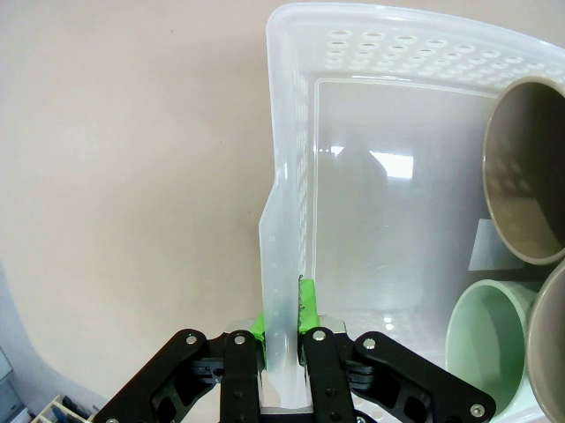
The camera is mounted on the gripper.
### From the camera's point of view, which is nearer: point <289, 131> or point <365, 77>? Answer in a sentence.
Point <289, 131> is the nearer one.

### Give the depth of point <125, 28> relative to the camera. Tell me briefly.
Close to 0.20 m.

### How far into the scene is point <106, 381>, counting from the camera? Answer in a sentence.
It's 0.35 m away.

### what is distance of point <64, 97> to the camera
Tell me briefly.
Roughly 0.23 m.

### Depth ordering question: point <246, 26> in front of point <358, 326> relative to the camera? Reply YES or NO.
YES

